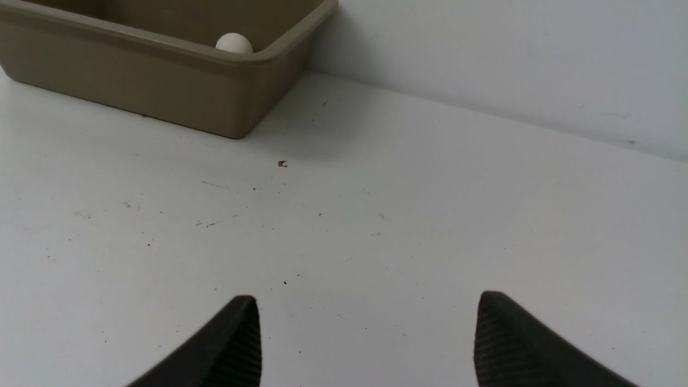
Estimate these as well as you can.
From the viewpoint of this photo, the point at (299,210) is thirty-eight centimetres away.
Subtracting the depth of the point at (211,356) from that of the point at (86,142) gives thirty-three centimetres.
Between the point at (122,197) and the point at (460,336), the object deeper in the scene is the point at (122,197).
Of the point at (438,339) and the point at (529,118), the more distant from the viewpoint is the point at (529,118).
The distance separating the point at (529,118) and the point at (86,142) is roughly forty-six centimetres.
